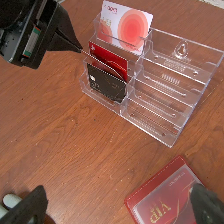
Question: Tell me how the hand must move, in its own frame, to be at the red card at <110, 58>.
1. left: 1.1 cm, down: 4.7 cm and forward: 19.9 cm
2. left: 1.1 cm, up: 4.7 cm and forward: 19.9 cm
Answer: 2. left: 1.1 cm, up: 4.7 cm and forward: 19.9 cm

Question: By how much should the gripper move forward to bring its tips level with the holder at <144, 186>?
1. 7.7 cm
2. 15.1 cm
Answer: 1. 7.7 cm

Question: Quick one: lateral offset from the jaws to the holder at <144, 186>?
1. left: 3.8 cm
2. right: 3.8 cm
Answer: 2. right: 3.8 cm

